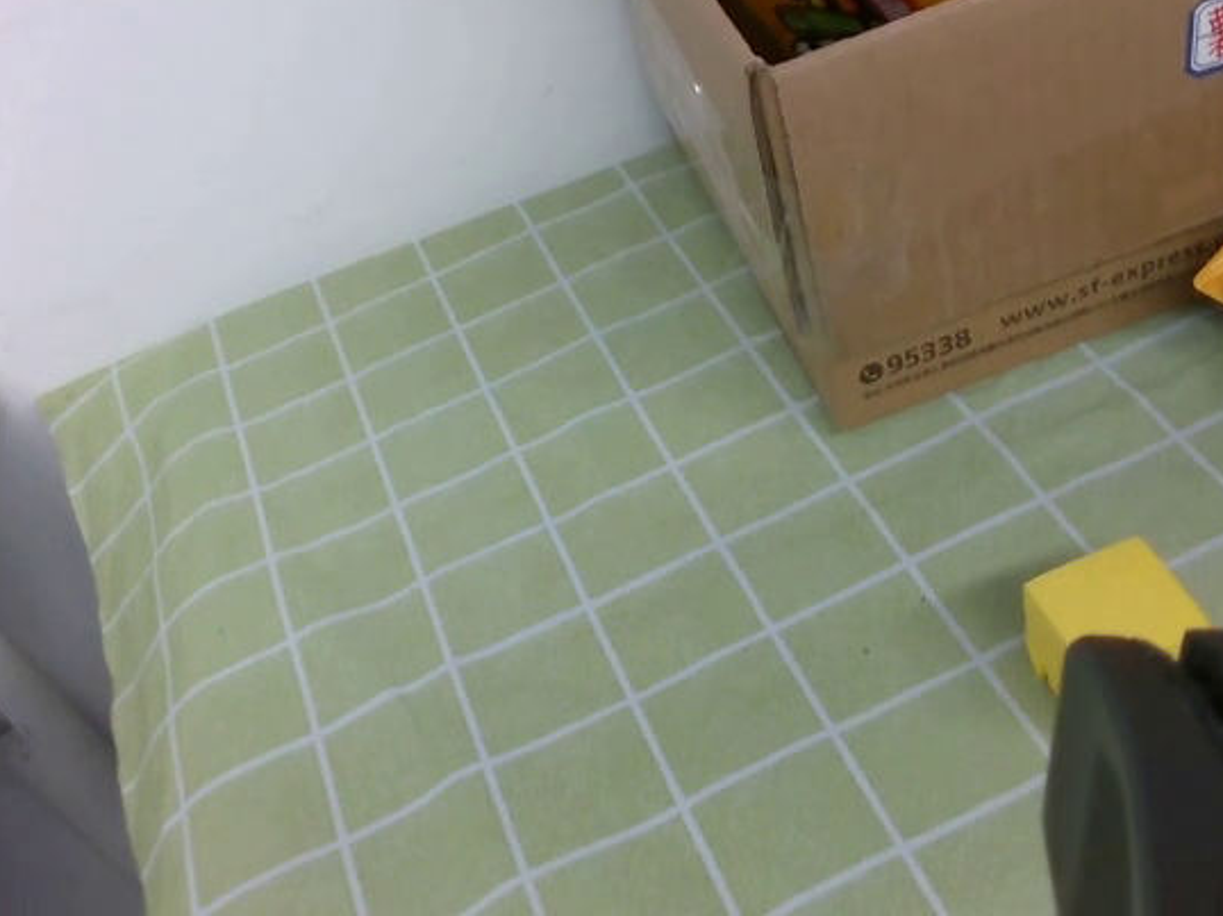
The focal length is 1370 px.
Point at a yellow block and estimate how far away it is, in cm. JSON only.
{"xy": [1117, 592], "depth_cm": 38.4}
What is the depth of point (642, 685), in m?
0.446
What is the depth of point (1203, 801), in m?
0.084
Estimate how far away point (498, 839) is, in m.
0.418
